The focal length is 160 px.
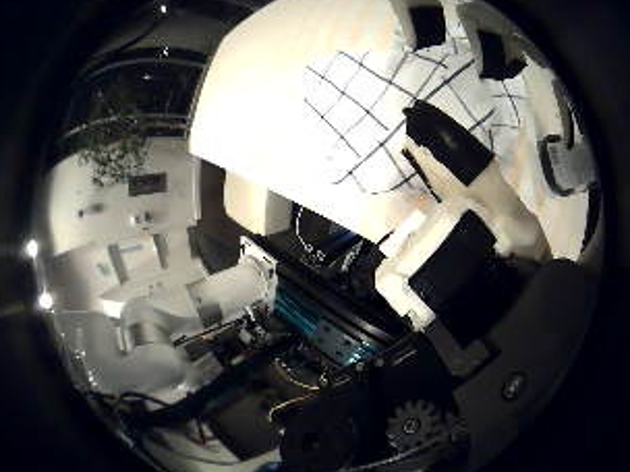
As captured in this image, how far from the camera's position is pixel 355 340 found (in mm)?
257

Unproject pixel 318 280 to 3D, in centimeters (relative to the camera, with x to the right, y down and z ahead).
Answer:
(0.6, 8.8, 30.9)

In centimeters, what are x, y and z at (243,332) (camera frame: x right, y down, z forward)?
(-21.8, 29.8, 42.1)

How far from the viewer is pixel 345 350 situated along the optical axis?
279 mm

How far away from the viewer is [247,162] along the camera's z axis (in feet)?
1.39

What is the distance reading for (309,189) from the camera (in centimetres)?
31.4

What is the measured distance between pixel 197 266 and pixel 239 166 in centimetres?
378.6

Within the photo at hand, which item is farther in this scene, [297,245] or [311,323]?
[297,245]

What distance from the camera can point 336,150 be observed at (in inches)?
10.06

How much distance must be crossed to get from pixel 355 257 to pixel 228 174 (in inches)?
47.78

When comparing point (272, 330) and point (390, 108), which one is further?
point (272, 330)

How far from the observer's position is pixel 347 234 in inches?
17.14

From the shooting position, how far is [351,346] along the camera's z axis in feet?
0.88

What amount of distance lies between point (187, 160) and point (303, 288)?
318.9 centimetres

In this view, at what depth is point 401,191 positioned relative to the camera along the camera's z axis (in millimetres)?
219

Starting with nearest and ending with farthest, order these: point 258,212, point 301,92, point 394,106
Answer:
1. point 394,106
2. point 301,92
3. point 258,212

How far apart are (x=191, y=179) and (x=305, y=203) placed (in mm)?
3169

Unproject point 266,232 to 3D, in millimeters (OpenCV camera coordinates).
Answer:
(-330, -19, 1055)

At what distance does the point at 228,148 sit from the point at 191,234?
3343 millimetres

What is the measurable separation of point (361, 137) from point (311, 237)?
3.404ft

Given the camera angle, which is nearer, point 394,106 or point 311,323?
point 394,106

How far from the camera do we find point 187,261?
2.96 metres

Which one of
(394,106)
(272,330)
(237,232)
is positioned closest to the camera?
(394,106)
